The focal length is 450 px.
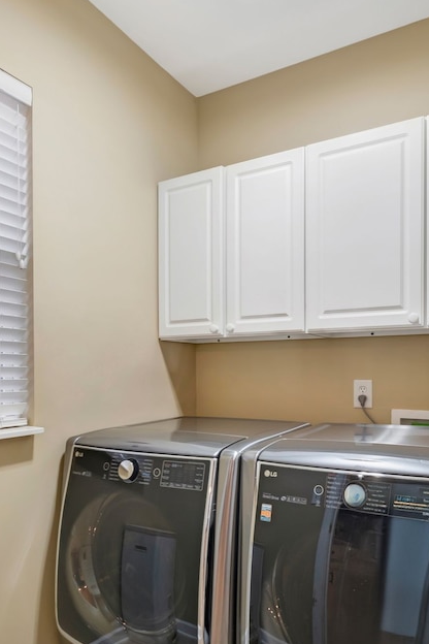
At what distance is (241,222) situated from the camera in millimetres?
2070

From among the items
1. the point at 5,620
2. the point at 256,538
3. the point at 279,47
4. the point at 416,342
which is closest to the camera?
the point at 256,538

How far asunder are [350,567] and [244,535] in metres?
0.33

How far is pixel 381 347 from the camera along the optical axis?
1969 mm

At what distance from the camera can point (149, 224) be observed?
2.27 m

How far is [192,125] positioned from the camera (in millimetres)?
2628

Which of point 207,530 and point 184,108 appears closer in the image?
point 207,530

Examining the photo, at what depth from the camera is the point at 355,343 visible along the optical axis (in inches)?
80.1

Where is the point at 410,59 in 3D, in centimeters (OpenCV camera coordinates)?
(86, -113, 204)

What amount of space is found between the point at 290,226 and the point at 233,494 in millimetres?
1143

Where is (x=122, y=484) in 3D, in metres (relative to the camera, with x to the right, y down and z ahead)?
(-0.31, 0.56, 1.52)

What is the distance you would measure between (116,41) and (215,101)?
0.61 metres

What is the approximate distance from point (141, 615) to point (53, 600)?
460mm

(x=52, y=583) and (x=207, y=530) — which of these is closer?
(x=207, y=530)

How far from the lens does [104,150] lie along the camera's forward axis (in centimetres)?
207

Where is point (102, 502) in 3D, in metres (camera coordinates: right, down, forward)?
(-0.39, 0.64, 1.56)

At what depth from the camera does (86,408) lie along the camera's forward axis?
186cm

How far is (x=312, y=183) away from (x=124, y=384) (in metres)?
1.18

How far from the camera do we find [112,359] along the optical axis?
2.00m

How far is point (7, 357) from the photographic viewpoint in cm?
164

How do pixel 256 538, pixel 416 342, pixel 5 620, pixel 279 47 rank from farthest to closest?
pixel 279 47 → pixel 416 342 → pixel 5 620 → pixel 256 538

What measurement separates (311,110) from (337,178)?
0.60m

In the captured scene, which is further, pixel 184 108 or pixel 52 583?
pixel 184 108
